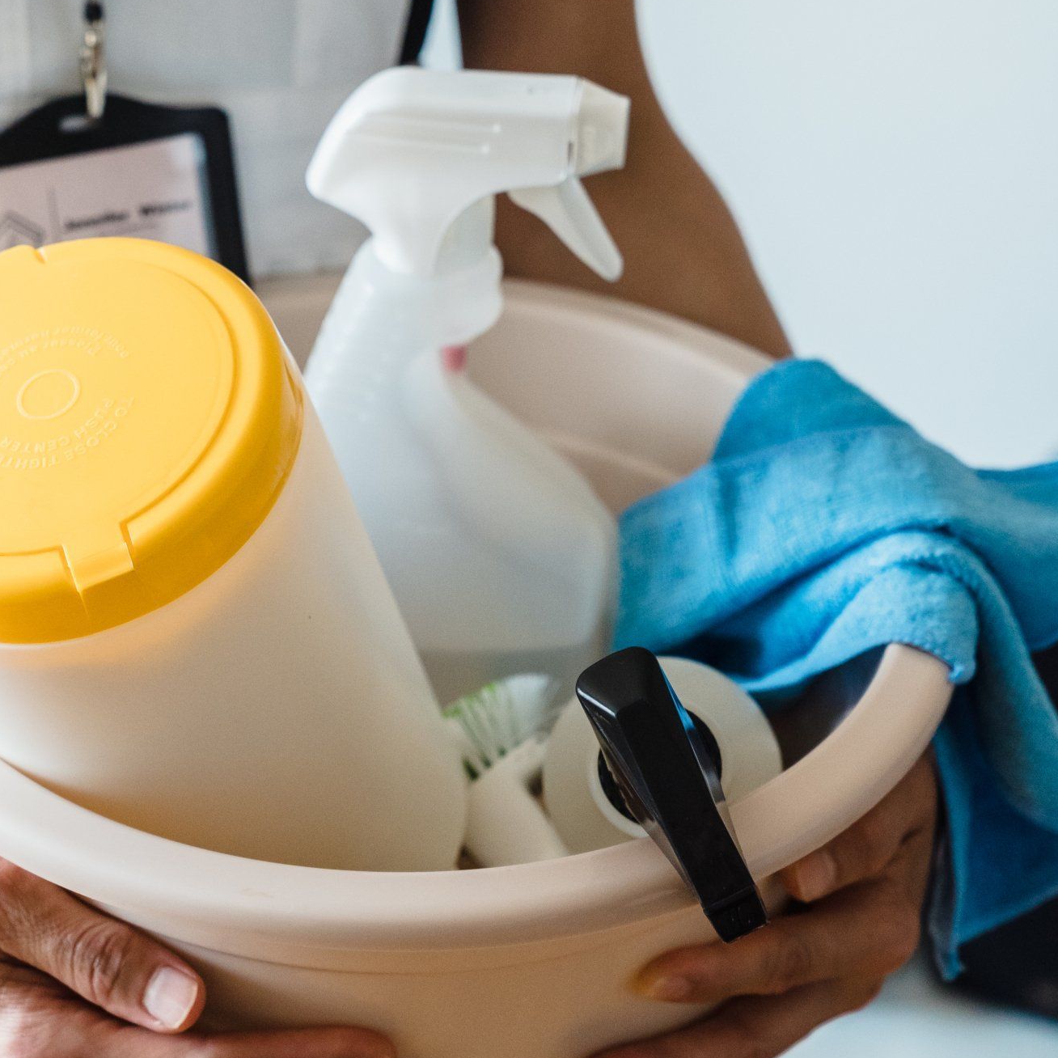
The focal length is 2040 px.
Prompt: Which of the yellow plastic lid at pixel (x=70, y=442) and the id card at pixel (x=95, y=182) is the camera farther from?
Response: The id card

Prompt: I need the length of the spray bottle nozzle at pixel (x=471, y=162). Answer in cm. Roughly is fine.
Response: Roughly 10 centimeters

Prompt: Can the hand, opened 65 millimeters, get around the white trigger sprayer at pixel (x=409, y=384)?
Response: No

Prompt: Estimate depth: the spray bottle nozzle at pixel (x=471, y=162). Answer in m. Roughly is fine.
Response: Roughly 0.61 meters

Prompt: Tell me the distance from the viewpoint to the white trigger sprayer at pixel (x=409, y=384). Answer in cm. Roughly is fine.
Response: Roughly 65 centimeters

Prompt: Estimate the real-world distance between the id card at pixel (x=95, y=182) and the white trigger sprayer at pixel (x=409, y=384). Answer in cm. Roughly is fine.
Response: Roughly 17 centimeters

